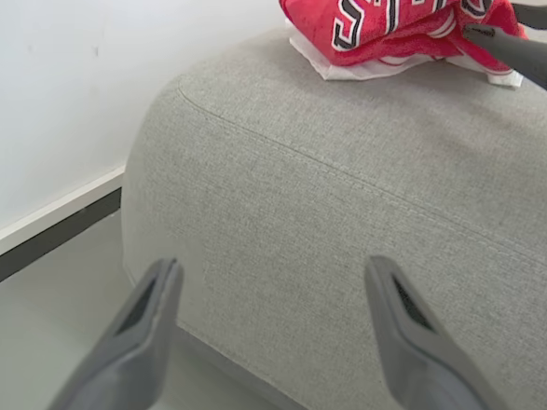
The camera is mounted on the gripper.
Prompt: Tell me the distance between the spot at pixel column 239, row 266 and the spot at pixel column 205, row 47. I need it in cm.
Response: approx. 52.8 cm

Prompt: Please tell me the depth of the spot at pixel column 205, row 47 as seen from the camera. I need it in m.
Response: approx. 0.777 m

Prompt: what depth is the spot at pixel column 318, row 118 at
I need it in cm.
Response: approx. 34.6 cm

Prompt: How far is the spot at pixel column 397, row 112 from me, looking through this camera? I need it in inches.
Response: approx. 13.9 in

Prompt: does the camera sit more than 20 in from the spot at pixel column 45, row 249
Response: yes

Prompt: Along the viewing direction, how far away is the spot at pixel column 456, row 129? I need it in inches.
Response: approx. 13.5 in

